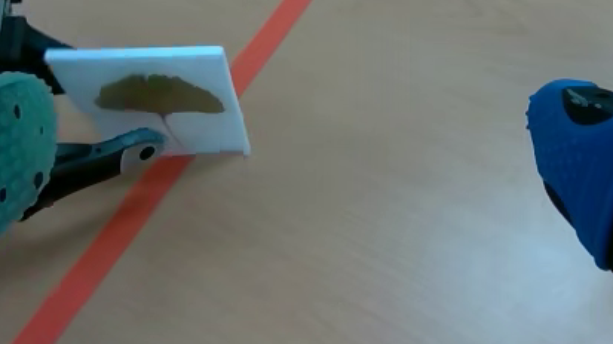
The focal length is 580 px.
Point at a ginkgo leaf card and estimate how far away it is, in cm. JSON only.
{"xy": [175, 92], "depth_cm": 30.9}
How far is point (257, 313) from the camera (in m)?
0.312
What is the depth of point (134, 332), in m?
0.307
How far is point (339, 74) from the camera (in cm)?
40.5
